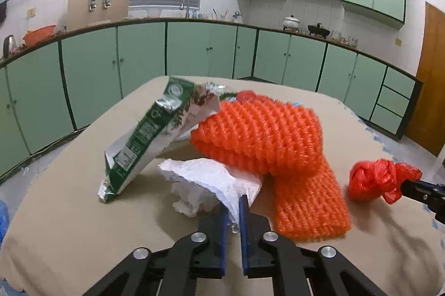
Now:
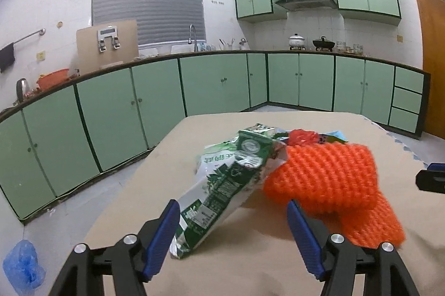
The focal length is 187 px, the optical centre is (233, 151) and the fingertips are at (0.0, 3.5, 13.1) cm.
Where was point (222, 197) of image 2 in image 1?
[142, 139]
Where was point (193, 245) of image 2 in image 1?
[117, 189]
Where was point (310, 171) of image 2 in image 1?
[241, 122]
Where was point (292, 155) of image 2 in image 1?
[227, 108]
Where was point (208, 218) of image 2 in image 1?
[129, 160]
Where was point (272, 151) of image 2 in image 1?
[194, 95]
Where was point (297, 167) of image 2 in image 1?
[228, 117]
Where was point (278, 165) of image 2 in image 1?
[207, 115]
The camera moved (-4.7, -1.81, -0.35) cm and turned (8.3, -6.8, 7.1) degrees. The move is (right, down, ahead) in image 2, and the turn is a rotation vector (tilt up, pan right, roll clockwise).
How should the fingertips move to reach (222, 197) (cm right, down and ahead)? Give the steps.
Match in image 1: (142, 139)
Lens distortion: too large to triangulate
Depth by eye ≈ 14.7 cm
Right of the camera = (x - centre x) · depth / focal length = (222 - 233) · 14.7 / 187 = -0.9 cm
Down from the camera = (y - centre y) · depth / focal length = (197 - 151) · 14.7 / 187 = 3.6 cm
Offset = (right, down, depth) - fingertips = (-0.9, 3.6, 14.7) - (0.0, 3.5, 13.1) = (-0.9, 0.1, 1.6) cm
If I closed now, would that point be between the fingertips? no
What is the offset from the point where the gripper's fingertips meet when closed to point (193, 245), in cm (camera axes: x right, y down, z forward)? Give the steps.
Match in image 1: (117, 189)
Lens distortion: too large to triangulate
Depth by eye ≈ 15.4 cm
Right of the camera ≈ -3.7 cm
Down from the camera ≈ 8.6 cm
Offset = (right, down, depth) - fingertips = (-3.7, 8.6, 15.4) - (0.0, 3.5, 13.1) = (-3.7, 5.1, 2.3) cm
If I closed now, would that point be between the fingertips? no
